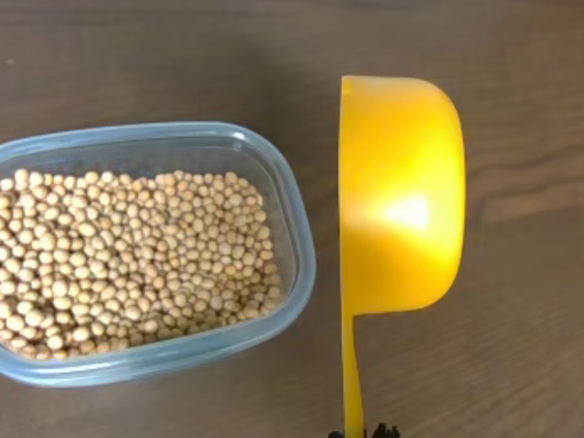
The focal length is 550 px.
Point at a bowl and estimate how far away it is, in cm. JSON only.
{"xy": [145, 149], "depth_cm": 27.5}
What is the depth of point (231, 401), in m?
0.315
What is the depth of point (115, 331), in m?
0.258
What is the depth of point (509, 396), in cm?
36.5
